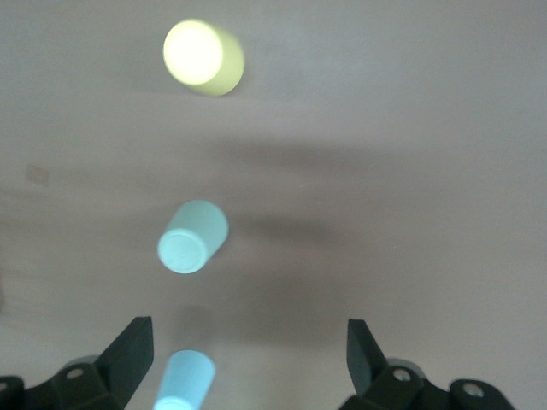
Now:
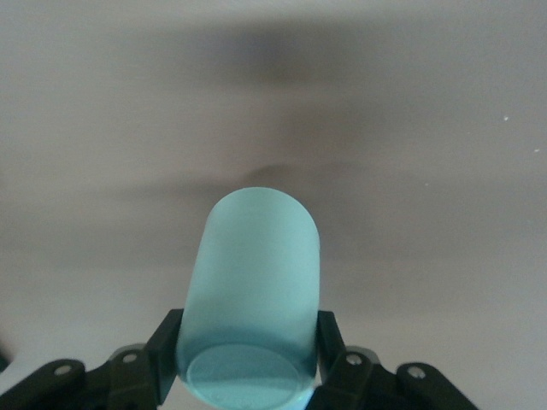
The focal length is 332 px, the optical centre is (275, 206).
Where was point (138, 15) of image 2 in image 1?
[142, 116]
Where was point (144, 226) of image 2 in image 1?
[120, 218]
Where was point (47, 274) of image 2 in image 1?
[52, 243]
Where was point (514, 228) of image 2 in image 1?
[318, 244]
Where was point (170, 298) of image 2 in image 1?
[124, 269]
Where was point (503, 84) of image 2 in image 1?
[299, 168]
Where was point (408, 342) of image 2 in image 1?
[268, 319]
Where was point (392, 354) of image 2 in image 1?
[260, 329]
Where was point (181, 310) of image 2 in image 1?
on the gripper
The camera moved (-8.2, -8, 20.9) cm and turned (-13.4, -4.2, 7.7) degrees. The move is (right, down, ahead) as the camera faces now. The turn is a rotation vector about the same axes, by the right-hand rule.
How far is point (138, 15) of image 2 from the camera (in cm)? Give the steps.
Match in image 1: (142, 116)
Lens distortion: small
Corrected for the turn = (142, 116) rotated by (13.4, 4.2, -7.7) degrees = (142, 49)
Shift in y = 49 − 15 = 34 px
Pixels from centre = 49 − 206 = -157 px
Depth = (focal length × move down − pixels from centre × move ahead) / shift = (332 × (-8) − (-157) × 20.9) / 34 = (-2656 − (-3281.3)) / 34 = 625.3 / 34 = 18.4 cm
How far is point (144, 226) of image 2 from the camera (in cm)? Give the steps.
Match in image 1: (120, 218)
Lens distortion: small
Corrected for the turn = (120, 218) rotated by (13.4, 4.2, -7.7) degrees = (145, 159)
Shift in y = 159 − 226 = -67 px
Pixels from centre = 159 − 206 = -47 px
Depth = (focal length × move down − pixels from centre × move ahead) / shift = (332 × (-8) − (-47) × 20.9) / (-67) = (-2656 − (-982.3)) / (-67) = -1673.7 / (-67) = 25.0 cm
